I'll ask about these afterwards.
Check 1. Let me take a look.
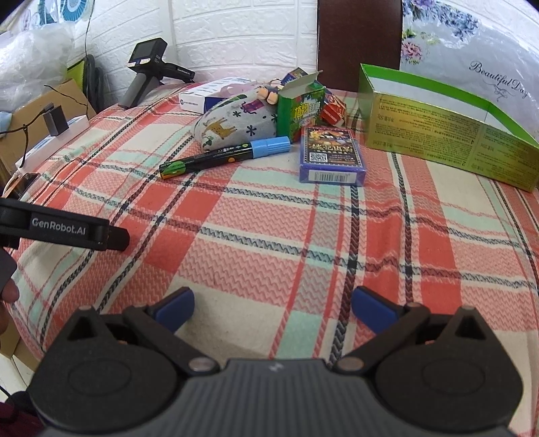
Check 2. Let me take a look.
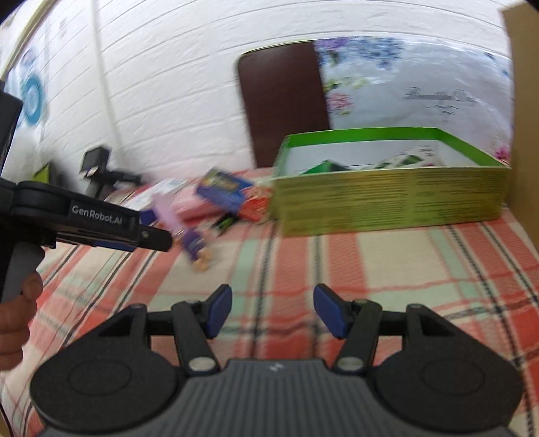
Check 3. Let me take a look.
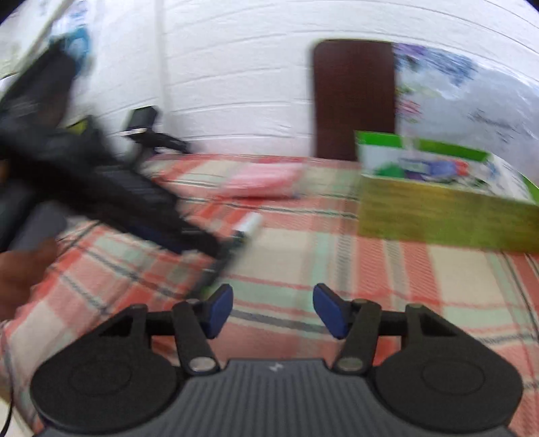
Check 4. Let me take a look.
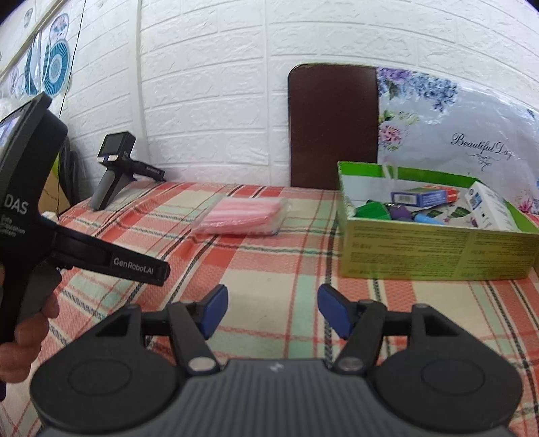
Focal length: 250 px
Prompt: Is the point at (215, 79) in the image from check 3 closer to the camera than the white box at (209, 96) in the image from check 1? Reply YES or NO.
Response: NO

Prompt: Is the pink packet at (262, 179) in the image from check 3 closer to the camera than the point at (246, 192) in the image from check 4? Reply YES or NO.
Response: YES

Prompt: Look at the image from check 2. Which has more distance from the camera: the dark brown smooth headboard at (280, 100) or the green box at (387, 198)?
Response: dark brown smooth headboard

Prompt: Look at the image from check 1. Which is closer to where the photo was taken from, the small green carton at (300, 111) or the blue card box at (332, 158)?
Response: blue card box

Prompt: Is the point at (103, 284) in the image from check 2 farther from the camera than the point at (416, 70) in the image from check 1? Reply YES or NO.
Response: NO

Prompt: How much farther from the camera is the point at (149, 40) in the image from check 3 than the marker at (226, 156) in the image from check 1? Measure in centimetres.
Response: 21.1

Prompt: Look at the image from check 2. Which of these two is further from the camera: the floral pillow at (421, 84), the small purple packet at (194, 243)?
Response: floral pillow

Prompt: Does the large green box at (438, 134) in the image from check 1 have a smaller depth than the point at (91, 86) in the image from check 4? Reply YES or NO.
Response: YES

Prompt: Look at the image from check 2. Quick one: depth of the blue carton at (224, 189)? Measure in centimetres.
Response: 28.9

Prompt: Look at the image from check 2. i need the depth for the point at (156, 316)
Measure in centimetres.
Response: 8.4

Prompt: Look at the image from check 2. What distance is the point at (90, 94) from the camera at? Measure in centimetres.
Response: 47.4

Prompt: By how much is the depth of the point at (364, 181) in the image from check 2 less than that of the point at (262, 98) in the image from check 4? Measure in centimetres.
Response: 22.2

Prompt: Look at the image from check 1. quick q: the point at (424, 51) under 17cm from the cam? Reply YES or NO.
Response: NO

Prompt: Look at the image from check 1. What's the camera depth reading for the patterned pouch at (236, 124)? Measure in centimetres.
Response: 23.1

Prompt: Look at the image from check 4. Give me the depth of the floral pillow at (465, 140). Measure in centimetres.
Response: 35.6

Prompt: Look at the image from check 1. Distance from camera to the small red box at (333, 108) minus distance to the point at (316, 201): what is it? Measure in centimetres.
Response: 7.9

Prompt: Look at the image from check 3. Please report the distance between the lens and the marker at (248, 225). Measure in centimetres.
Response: 26.2

